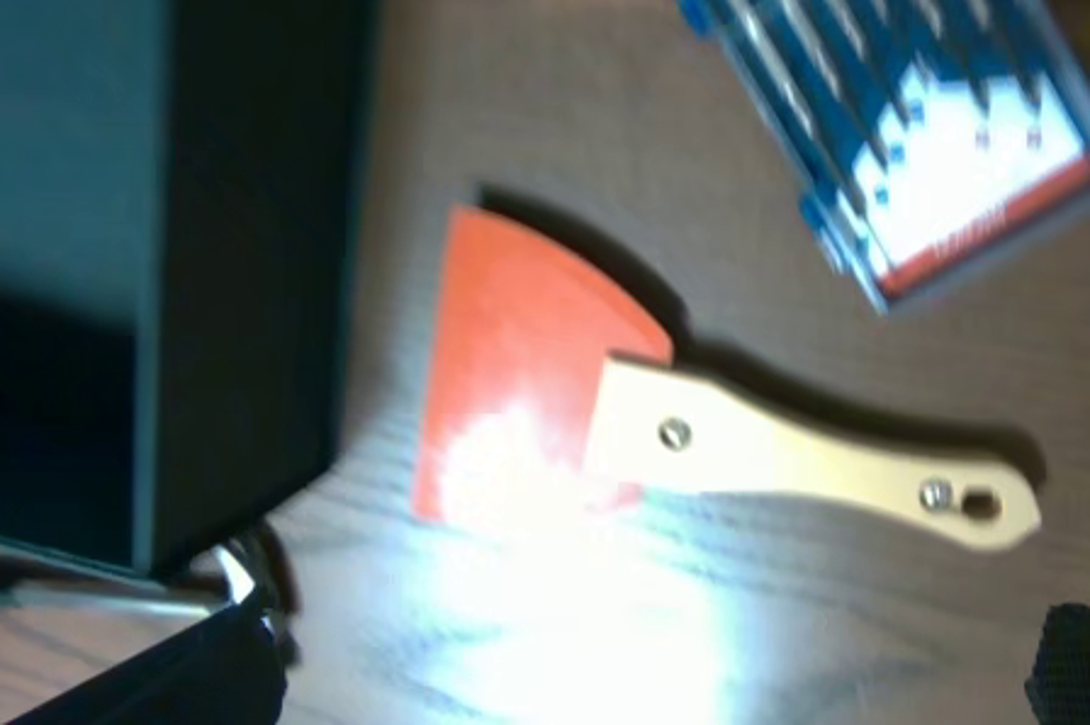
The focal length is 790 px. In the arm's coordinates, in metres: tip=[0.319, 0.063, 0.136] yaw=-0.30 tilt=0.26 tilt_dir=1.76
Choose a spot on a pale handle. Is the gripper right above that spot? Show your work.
Pale handle: pixel (682, 436)
Where the gripper would land: (711, 412)
Offset right in the picture ≈ -0.008 m
Offset up in the picture ≈ -0.008 m
Picture right, in the arm's axes = (cos(yaw), sin(yaw)) = (cos(-0.30), sin(-0.30)) = (0.955, -0.296)
Picture up, in the arm's axes = (-sin(yaw), cos(yaw)) = (0.296, 0.955)
Move = offset right * picture right + offset up * picture up = -0.008 * (0.955, -0.296) + (-0.008) * (0.296, 0.955) = (-0.010, -0.005) m
Goal = tip + move = (0.319, 0.063) + (-0.010, -0.005) = (0.309, 0.058) m
Distance to move = sqrt((-0.010)^2 + (-0.005)^2) = 0.011 m
Lined up (within 0.02 m)? 0.011 < 0.02, so yes
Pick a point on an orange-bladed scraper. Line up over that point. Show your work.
Orange-bladed scraper: pixel (568, 422)
Where the gripper would land: (711, 412)
Offset right in the picture ≈ -0.042 m
Offset up in the picture ≈ -0.005 m
Picture right, in the arm's axes = (cos(yaw), sin(yaw)) = (cos(-0.30), sin(-0.30)) = (0.955, -0.296)
Picture up, in the arm's axes = (-sin(yaw), cos(yaw)) = (0.296, 0.955)
Move = offset right * picture right + offset up * picture up = -0.042 * (0.955, -0.296) + (-0.005) * (0.296, 0.955) = (-0.042, 0.008) m
Goal = tip + move = (0.319, 0.063) + (-0.042, 0.008) = (0.277, 0.071) m
Distance to move = sqrt((-0.042)^2 + 0.008^2) = 0.043 m
Already lined up (within 0.02 m)? 0.043 >= 0.02, so no
